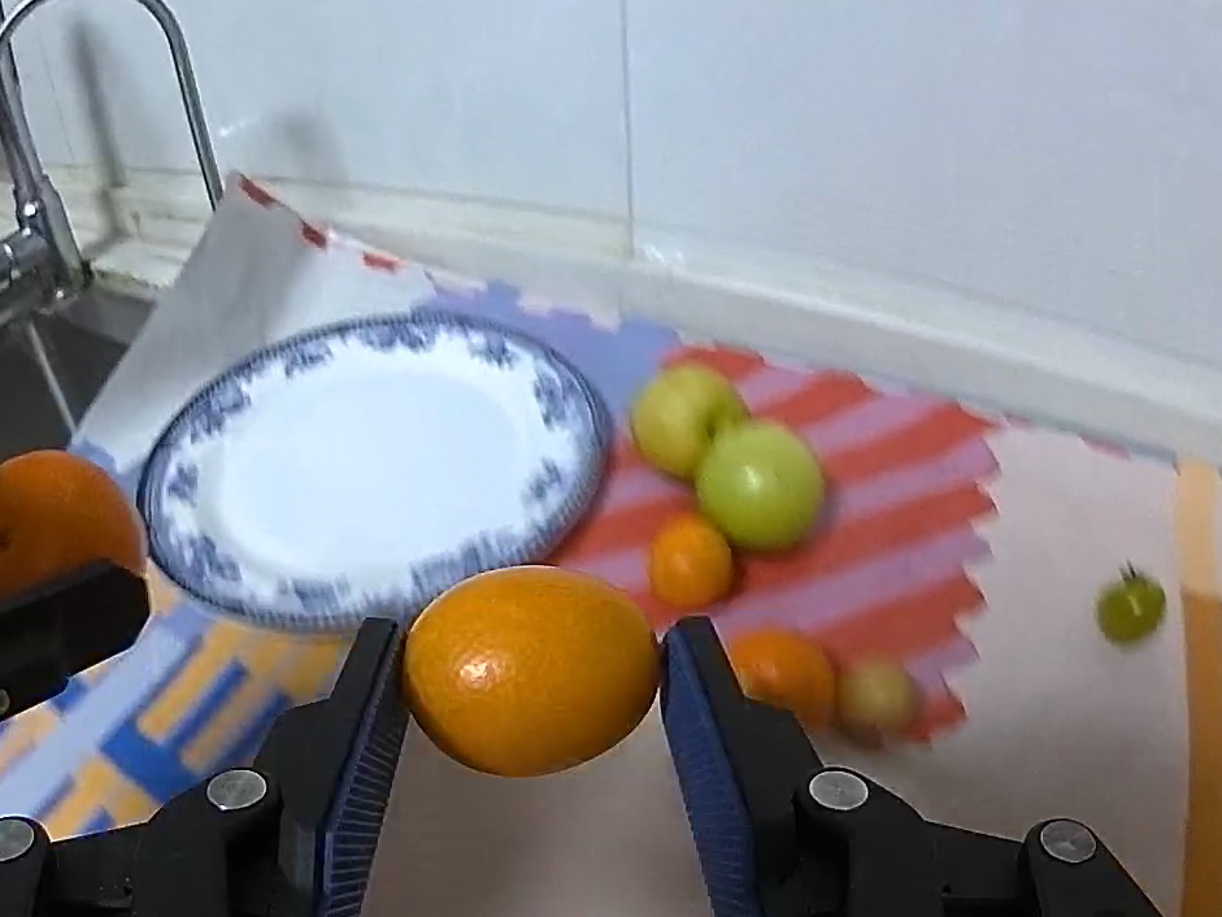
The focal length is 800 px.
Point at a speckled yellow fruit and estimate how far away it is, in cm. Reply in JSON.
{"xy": [526, 669], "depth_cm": 10.3}
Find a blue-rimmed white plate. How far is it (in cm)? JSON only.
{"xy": [368, 464], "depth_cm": 36.9}
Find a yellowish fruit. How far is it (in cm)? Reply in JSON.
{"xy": [873, 699], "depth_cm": 22.4}
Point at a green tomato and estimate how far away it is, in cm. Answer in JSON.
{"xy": [1133, 605], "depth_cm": 23.6}
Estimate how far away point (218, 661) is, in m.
0.281
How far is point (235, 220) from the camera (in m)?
0.439
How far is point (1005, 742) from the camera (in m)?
0.225
